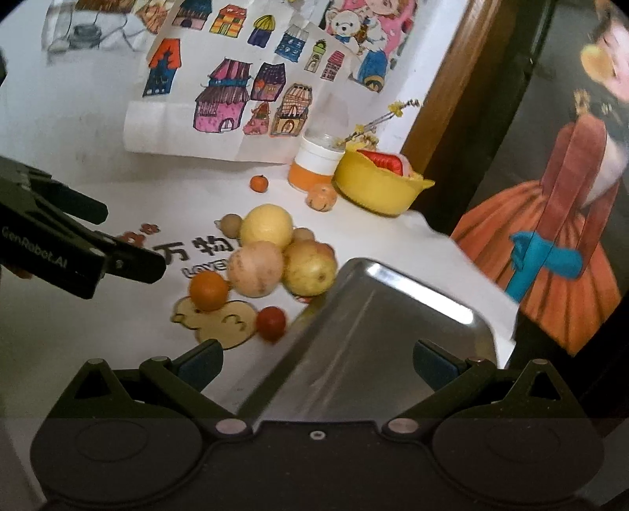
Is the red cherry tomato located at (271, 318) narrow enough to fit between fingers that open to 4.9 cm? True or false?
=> true
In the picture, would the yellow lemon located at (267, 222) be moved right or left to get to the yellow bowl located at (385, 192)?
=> right
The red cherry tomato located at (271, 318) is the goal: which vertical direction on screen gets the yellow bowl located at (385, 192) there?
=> down
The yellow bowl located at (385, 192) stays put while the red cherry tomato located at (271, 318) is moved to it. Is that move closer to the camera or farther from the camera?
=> farther
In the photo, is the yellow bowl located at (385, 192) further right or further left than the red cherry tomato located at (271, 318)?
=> right
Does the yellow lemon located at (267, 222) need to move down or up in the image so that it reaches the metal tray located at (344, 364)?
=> down
